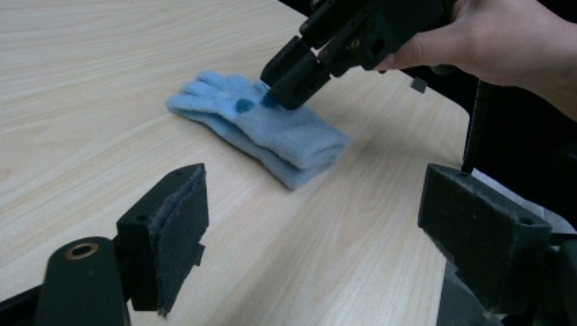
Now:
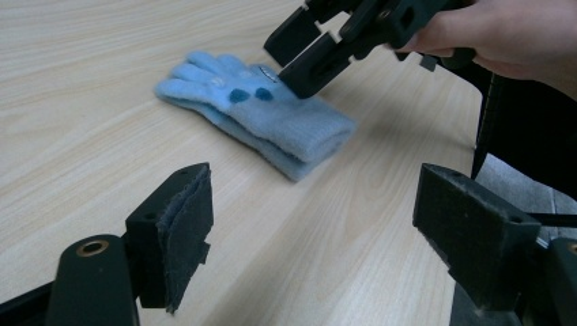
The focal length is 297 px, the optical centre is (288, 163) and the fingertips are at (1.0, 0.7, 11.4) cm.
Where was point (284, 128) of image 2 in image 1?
[283, 137]
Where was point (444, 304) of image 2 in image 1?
[431, 308]
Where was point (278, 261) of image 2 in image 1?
[278, 264]
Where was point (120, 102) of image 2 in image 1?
[134, 116]
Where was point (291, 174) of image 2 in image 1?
[289, 182]
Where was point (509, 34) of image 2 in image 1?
[481, 52]
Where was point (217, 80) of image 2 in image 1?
[224, 94]
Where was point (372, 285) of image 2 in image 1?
[364, 289]
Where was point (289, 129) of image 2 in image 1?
[287, 139]
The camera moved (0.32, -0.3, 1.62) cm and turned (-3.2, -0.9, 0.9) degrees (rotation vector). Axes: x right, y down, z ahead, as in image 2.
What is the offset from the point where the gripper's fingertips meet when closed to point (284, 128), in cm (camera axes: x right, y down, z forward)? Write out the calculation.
In image 1: (283, 137)
Lens distortion: small
Corrected for the turn = (283, 137) rotated by (3.2, 0.9, -0.9) degrees = (287, 120)
Disparity in y = 120 - 128 = -8 px, too small to triangulate
Estimated depth ~ 18.5 cm
Right of the camera = (x - centre x) * depth / focal length = (284 - 288) * 18.5 / 297 = -0.2 cm
Down from the camera = (y - centre y) * depth / focal length = (128 - 163) * 18.5 / 297 = -2.2 cm
Offset = (right, down, depth) - fingertips = (-0.2, -2.2, 18.5) - (1.0, 0.7, 11.4) = (-1.2, -2.9, 7.1) cm
Between the fingers? no
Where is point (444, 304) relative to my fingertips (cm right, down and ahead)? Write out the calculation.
In image 1: (431, 308)
Lens distortion: small
Corrected for the turn = (431, 308) rotated by (3.2, 0.9, -0.9) degrees = (435, 287)
Disparity in y = 287 - 304 = -17 px
Pixels from centre = 287 - 163 = 124 px
Depth = (focal length * move down - pixels from centre * move ahead) / disparity = (297 * (-0.3) - 124 * 1.62) / (-17) = (-89.1 - 200.88) / (-17) = -289.98 / (-17) = 17.1 cm
Right of the camera ~ 9.1 cm
Down from the camera ~ 8.3 cm
Offset = (right, down, depth) - fingertips = (9.1, 8.3, 17.1) - (1.0, 0.7, 11.4) = (8.1, 7.6, 5.7) cm
Between the fingers? no
